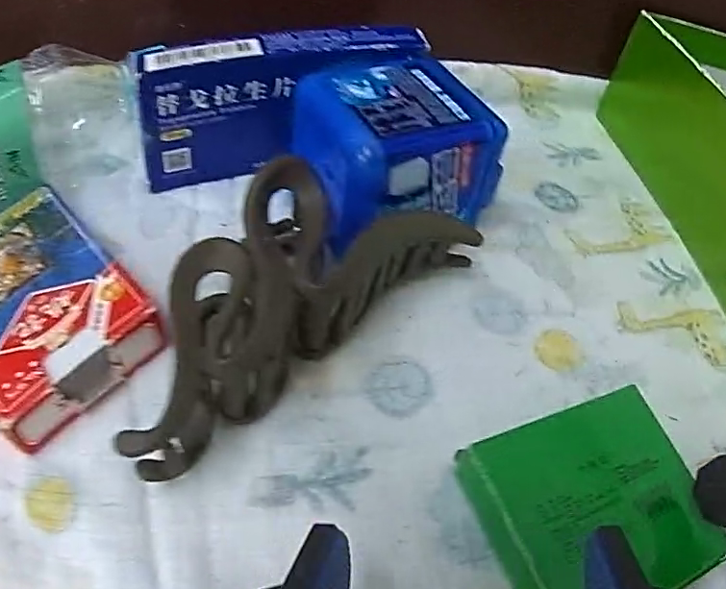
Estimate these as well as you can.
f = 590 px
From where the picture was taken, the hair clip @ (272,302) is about 16 cm away.
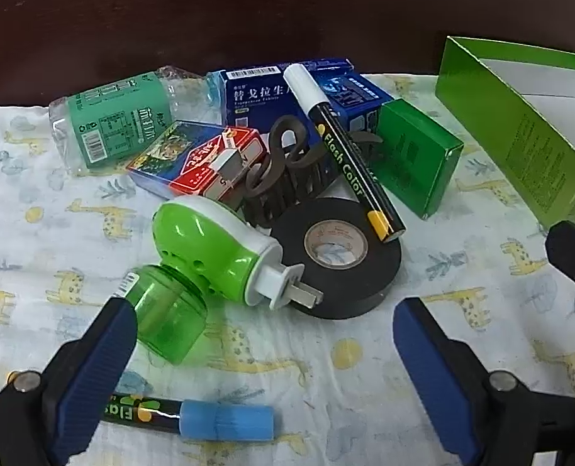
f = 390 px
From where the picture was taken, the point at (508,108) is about 27 cm away.
